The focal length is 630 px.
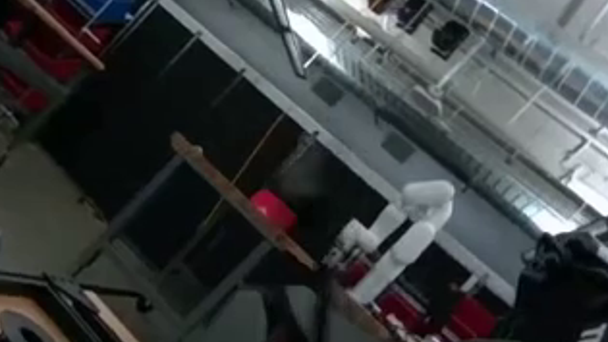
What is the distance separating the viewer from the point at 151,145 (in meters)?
4.518

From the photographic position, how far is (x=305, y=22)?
4.811m

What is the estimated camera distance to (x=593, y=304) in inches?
19.70

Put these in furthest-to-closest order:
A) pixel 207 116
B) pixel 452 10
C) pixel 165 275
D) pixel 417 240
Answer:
pixel 207 116, pixel 452 10, pixel 165 275, pixel 417 240

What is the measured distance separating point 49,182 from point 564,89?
3333 mm

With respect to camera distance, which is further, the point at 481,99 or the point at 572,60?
the point at 481,99

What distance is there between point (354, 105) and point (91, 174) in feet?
6.586

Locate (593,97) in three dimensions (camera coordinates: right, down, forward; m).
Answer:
(1.503, -0.377, 3.586)

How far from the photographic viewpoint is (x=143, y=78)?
467.6 centimetres

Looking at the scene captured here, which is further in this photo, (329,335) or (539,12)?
(539,12)

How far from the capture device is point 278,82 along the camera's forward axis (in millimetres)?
4806

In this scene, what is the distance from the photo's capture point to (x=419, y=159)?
4662 mm

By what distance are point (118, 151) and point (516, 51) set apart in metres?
2.684

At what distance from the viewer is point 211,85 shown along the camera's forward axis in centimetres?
468.5

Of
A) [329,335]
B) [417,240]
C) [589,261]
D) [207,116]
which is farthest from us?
[207,116]

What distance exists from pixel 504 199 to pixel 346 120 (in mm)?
1219

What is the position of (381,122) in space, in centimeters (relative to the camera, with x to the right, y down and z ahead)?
(54.2, -34.5, 475.3)

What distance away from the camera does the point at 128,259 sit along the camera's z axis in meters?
3.471

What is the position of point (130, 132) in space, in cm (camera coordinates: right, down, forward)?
(-129.3, -28.8, 454.0)

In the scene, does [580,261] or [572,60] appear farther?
[572,60]

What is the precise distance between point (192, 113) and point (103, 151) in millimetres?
717

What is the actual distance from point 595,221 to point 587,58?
910 millimetres

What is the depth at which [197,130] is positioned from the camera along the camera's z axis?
4.564 m
